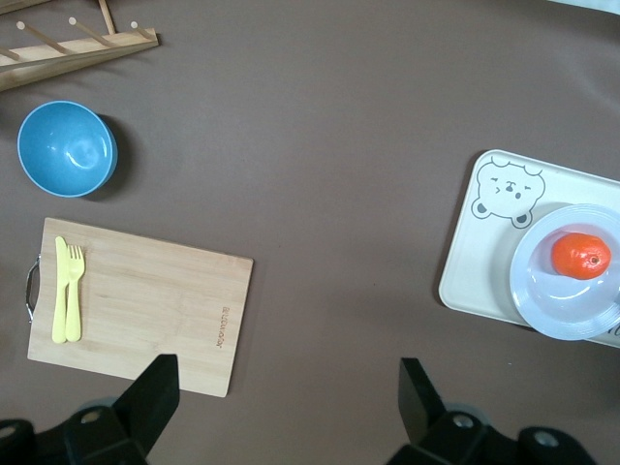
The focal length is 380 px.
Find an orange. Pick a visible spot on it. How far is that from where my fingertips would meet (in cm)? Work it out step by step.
Where the fingertips would meet: pixel (289, 378), depth ≈ 16.4 cm
Orange: pixel (579, 256), depth ≈ 56.1 cm
Ahead = object depth - fingertip depth = 56.1 - 16.4 = 39.7 cm
Right of the fingertips ≈ 41.3 cm
Down from the fingertips ≈ -3.3 cm
Total distance = √(ahead² + right² + down²) = √(39.7² + 41.3² + (-3.3)²) = 57.4 cm
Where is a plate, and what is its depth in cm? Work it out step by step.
Location: (569, 309)
Edges: (564, 207), (564, 339)
Apparent size = 339 - 207 = 132 px
Physical size ≈ 21.9 cm
Depth = focal length · physical size / apparent size = 380 · 21.9 / 132 = 63.0 cm
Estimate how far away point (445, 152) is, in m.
0.60
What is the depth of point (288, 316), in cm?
62.2
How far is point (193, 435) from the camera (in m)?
0.64
